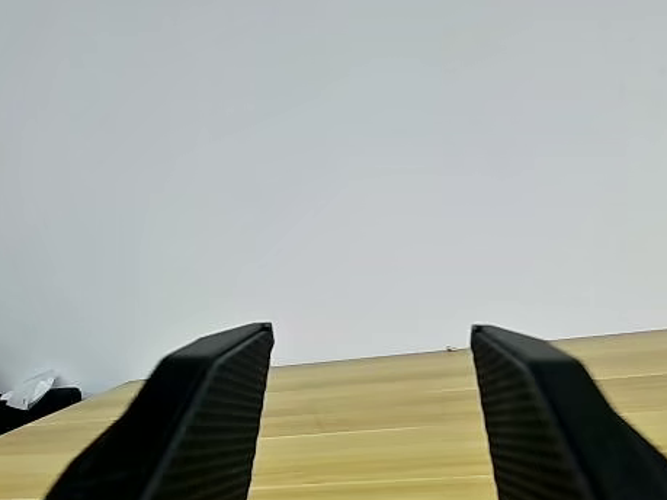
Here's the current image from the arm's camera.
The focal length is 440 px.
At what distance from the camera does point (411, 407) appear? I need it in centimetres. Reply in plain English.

From the look of it, point (411, 407) is 50.7 centimeters from the camera.

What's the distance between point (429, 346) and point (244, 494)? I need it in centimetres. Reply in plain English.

Taking depth into account, point (429, 346) and point (244, 494) are 68.2 centimeters apart.

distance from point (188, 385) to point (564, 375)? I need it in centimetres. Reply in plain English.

Taking depth into account, point (188, 385) and point (564, 375) are 5.9 centimeters apart.

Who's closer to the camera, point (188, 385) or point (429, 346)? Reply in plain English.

Of point (188, 385) and point (429, 346), the lower depth value goes to point (188, 385).

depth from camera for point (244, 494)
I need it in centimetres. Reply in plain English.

Point (244, 494) appears at a camera distance of 8.3 centimeters.

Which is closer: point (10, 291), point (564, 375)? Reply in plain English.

Of the two, point (10, 291) and point (564, 375), the one nearest the camera is point (564, 375).

